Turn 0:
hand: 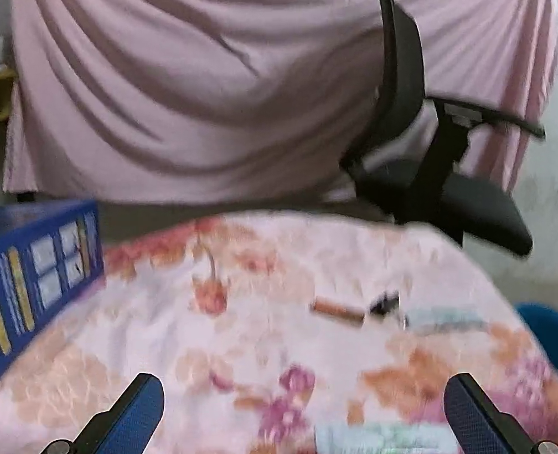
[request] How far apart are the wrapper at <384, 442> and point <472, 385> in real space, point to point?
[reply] The distance is about 8.7 cm.
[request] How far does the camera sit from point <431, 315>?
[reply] About 25.9 cm from the camera.
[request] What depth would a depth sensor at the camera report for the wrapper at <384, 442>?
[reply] Approximately 14.2 cm.
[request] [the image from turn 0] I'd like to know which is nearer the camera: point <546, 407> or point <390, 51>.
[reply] Closer: point <546, 407>
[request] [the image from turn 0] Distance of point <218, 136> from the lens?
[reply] The camera is 98.3 cm from point <218, 136>.
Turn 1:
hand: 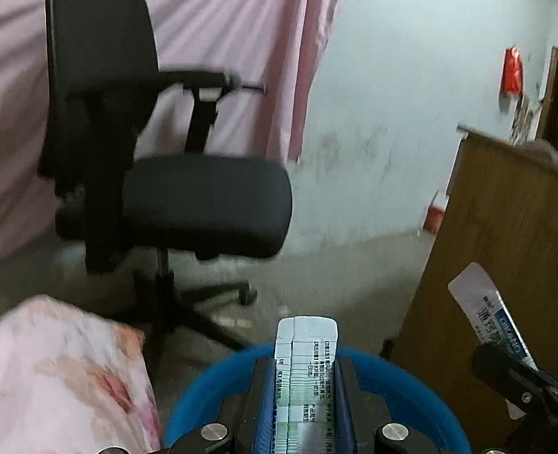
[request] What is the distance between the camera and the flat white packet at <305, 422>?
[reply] Depth: 9.4 cm.
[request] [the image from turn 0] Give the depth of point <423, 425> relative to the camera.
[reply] It's about 15.3 cm away.
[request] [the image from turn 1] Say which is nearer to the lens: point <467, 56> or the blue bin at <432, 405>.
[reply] The blue bin at <432, 405> is closer to the camera.
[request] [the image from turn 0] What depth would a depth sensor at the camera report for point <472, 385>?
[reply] It's about 8.2 cm away.
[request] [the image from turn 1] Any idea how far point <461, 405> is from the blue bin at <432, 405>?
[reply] Just about 48.0 cm.
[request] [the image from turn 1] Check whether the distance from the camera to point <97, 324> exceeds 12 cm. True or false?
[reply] true
